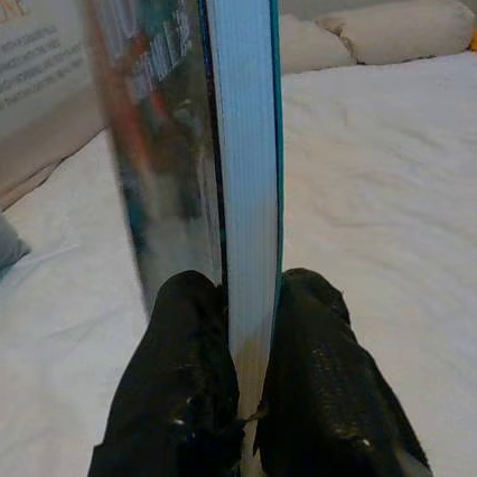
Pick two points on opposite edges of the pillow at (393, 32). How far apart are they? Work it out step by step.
Actual size ≈ 27.1 cm
Edge pixels: (343, 40), (472, 20)
Size in pixels = sqrt((472 - 343)^2 + (40 - 20)^2) = 131 px
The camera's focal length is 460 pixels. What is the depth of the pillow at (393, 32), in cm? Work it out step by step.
Depth = focal length * actual size / size in pixels = 460 * 27.1 / 131 = 95.2 cm
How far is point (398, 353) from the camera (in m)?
0.321
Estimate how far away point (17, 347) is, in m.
0.370
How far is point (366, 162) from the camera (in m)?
0.583
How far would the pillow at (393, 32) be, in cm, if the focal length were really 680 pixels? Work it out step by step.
Depth = focal length * actual size / size in pixels = 680 * 27.1 / 131 = 140.7 cm
